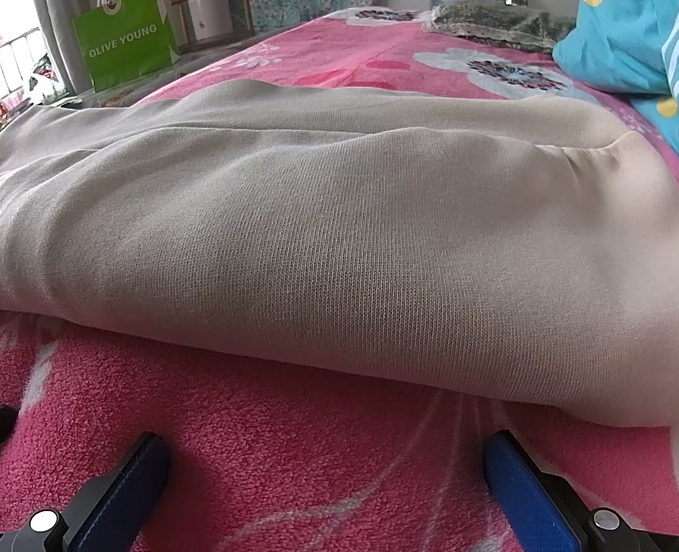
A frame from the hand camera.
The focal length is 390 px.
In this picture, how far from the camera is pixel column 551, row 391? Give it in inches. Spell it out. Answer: four inches
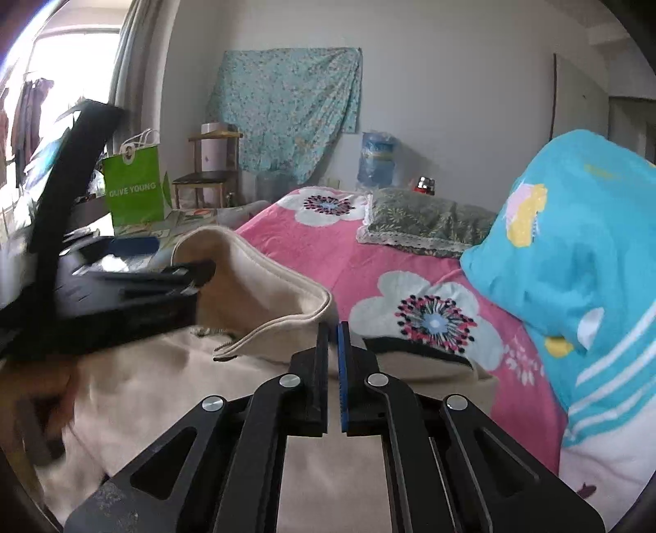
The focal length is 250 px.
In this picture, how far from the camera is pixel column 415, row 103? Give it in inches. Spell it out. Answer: fifty-one inches
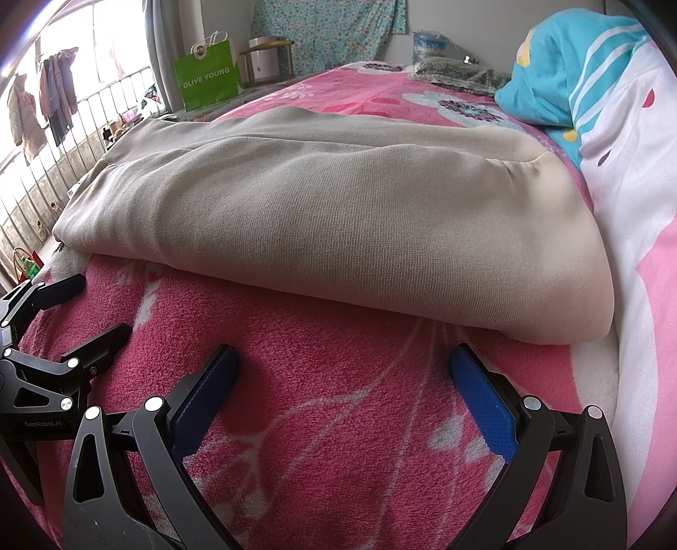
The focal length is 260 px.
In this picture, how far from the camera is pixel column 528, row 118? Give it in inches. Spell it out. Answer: fifteen inches
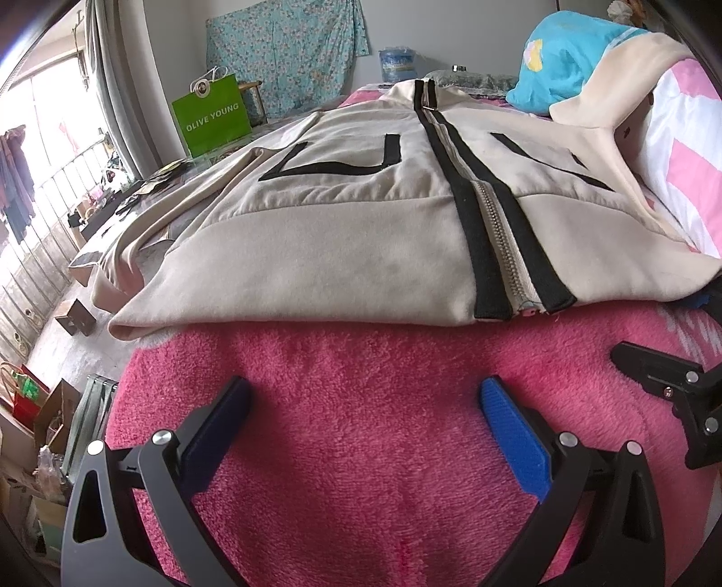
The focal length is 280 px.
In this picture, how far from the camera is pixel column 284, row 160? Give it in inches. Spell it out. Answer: eight inches
